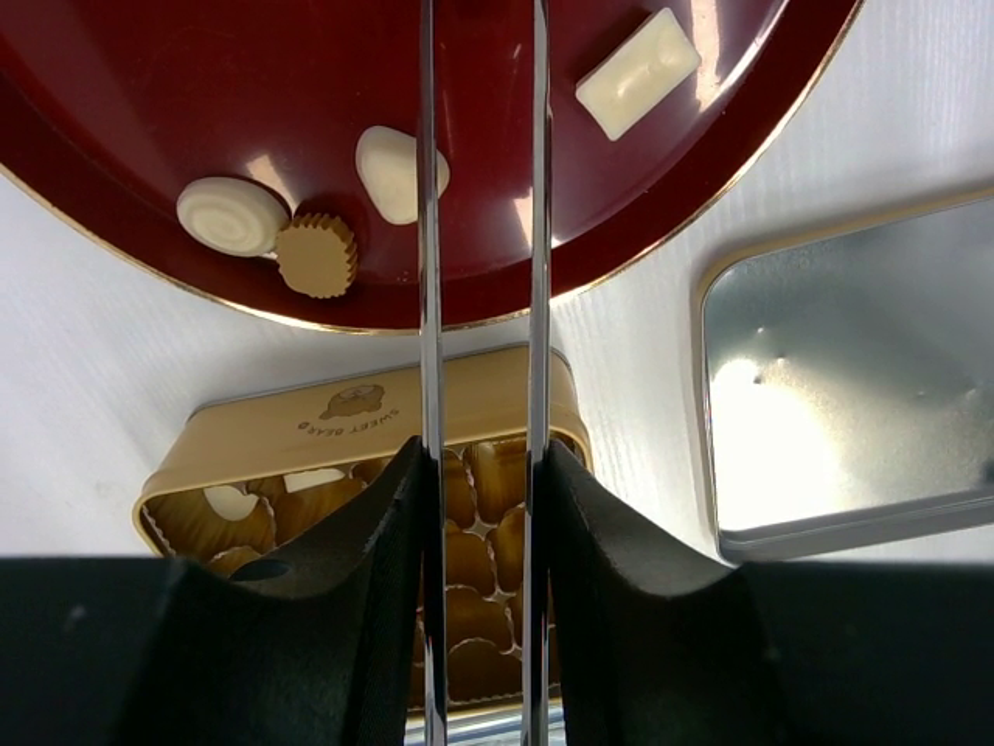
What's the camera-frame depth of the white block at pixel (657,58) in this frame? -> 188 mm
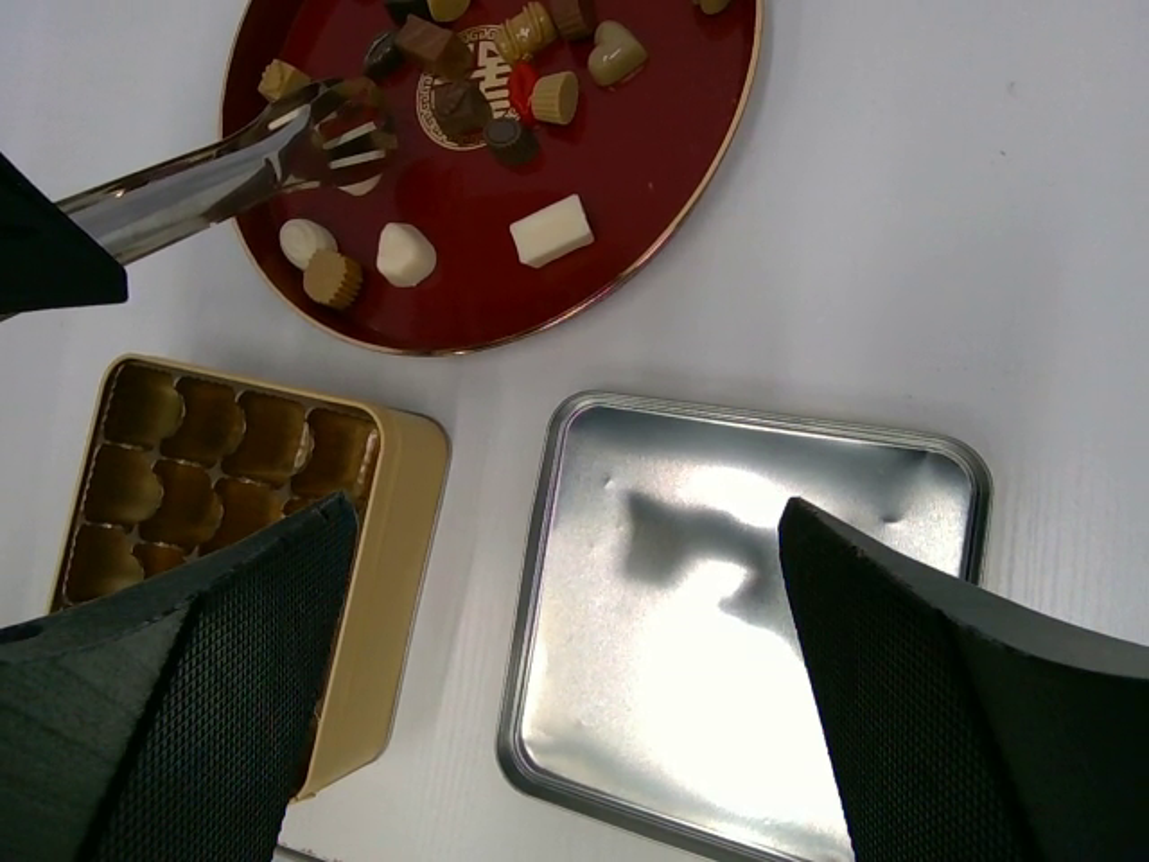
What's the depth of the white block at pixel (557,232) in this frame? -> 330 mm
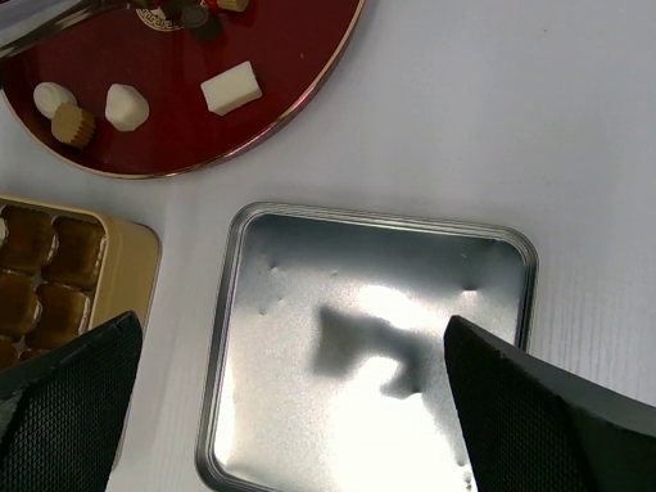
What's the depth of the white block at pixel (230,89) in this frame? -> 327 mm
